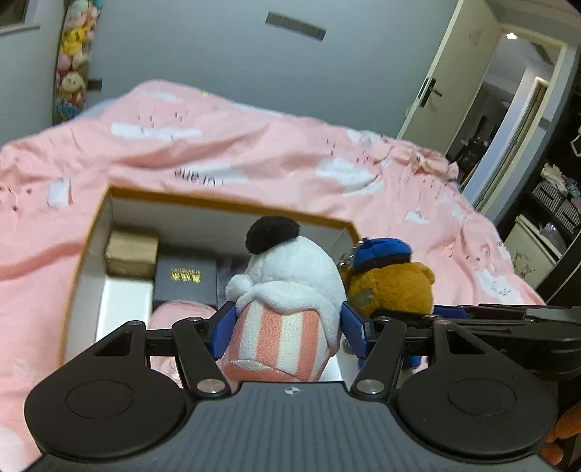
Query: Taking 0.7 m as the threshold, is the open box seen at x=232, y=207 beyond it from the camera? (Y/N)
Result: N
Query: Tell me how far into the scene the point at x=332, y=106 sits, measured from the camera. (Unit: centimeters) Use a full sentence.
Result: Measured from the camera, the point at x=332, y=106 is 183.5 cm away.
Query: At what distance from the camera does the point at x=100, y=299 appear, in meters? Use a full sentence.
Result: Along the camera's viewing axis, the point at x=100, y=299 is 0.232 m out.
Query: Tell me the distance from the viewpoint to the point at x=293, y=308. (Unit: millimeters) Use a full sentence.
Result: The camera is separated from the point at x=293, y=308 by 126 mm.
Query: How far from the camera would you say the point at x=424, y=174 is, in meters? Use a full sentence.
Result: The point at x=424, y=174 has a depth from the camera of 1.073 m.
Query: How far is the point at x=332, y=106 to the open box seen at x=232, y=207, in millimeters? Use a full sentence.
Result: A straight line from the point at x=332, y=106 to the open box seen at x=232, y=207 would be 1864 mm long.
